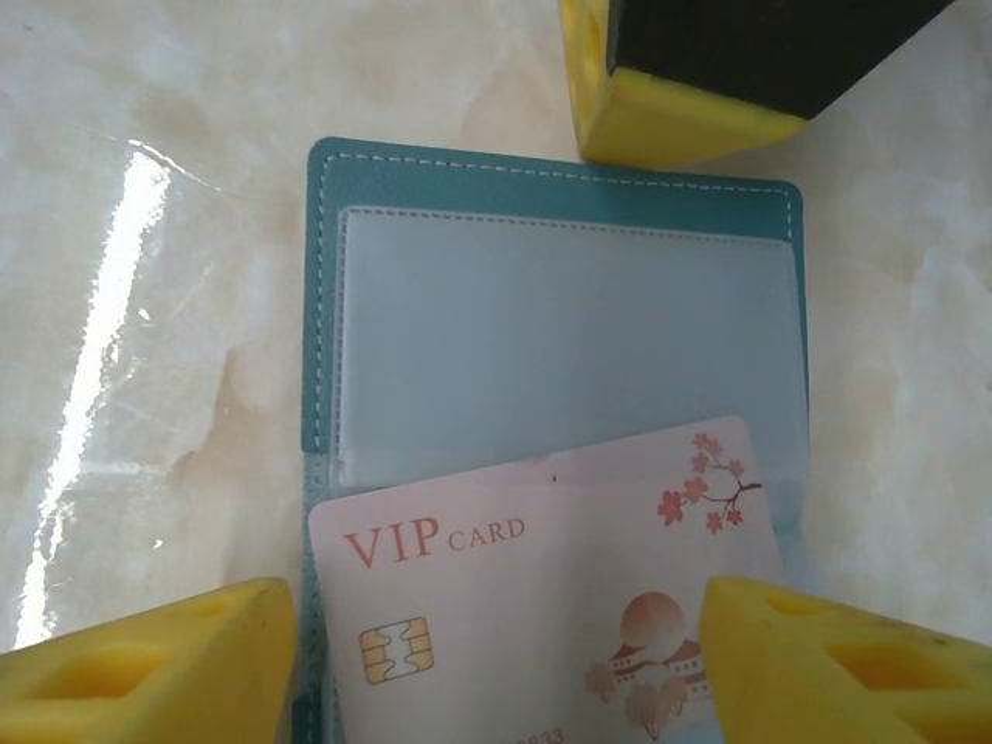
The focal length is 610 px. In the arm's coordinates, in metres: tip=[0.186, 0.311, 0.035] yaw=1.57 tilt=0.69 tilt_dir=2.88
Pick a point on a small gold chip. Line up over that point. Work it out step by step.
Small gold chip: pixel (399, 653)
Spot straight below the gripper: (484, 597)
Offset right in the picture ~ -0.014 m
Offset up in the picture ~ -0.008 m
Picture right, in the arm's axes = (cos(yaw), sin(yaw)) = (cos(1.57), sin(1.57)) = (0.001, 1.000)
Picture up, in the arm's axes = (-sin(yaw), cos(yaw)) = (-1.000, 0.001)
Move = offset right * picture right + offset up * picture up = -0.014 * (0.001, 1.000) + (-0.008) * (-1.000, 0.001) = (0.008, -0.014) m
Target = tip + move = (0.186, 0.311) + (0.008, -0.014) = (0.194, 0.297) m
Length of the move = sqrt(0.008**2 + (-0.014)**2) = 0.016 m
Lined up before moving (within 0.02 m)? 0.016 < 0.02, so yes
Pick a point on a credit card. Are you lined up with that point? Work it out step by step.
Credit card: pixel (543, 575)
Spot straight below the gripper: (484, 597)
Offset right in the picture ~ 0.011 m
Offset up in the picture ~ 0.004 m
Picture right, in the arm's axes = (cos(yaw), sin(yaw)) = (cos(1.57), sin(1.57)) = (0.001, 1.000)
Picture up, in the arm's axes = (-sin(yaw), cos(yaw)) = (-1.000, 0.001)
Move = offset right * picture right + offset up * picture up = 0.011 * (0.001, 1.000) + 0.004 * (-1.000, 0.001) = (-0.004, 0.011) m
Target = tip + move = (0.186, 0.311) + (-0.004, 0.011) = (0.182, 0.322) m
Length of the move = sqrt((-0.004)**2 + 0.011**2) = 0.012 m
Lined up (within 0.02 m)? 0.012 < 0.02, so yes
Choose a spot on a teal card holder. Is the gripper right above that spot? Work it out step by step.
Teal card holder: pixel (558, 296)
Spot straight below the gripper: (484, 597)
Offset right in the picture ~ 0.018 m
Offset up in the picture ~ 0.060 m
Picture right, in the arm's axes = (cos(yaw), sin(yaw)) = (cos(1.57), sin(1.57)) = (0.001, 1.000)
Picture up, in the arm's axes = (-sin(yaw), cos(yaw)) = (-1.000, 0.001)
Move = offset right * picture right + offset up * picture up = 0.018 * (0.001, 1.000) + 0.060 * (-1.000, 0.001) = (-0.060, 0.018) m
Target = tip + move = (0.186, 0.311) + (-0.060, 0.018) = (0.126, 0.329) m
Length of the move = sqrt((-0.060)**2 + 0.018**2) = 0.063 m
Lined up (within 0.02 m)? 0.063 >= 0.02, so no
